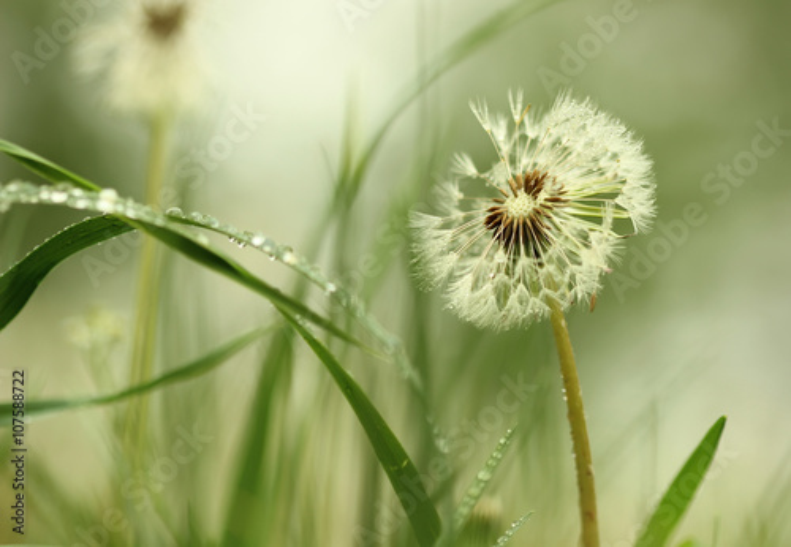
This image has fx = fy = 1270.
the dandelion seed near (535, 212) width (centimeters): 4
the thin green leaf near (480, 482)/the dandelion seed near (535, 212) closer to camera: thin green leaf
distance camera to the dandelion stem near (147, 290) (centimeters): 36
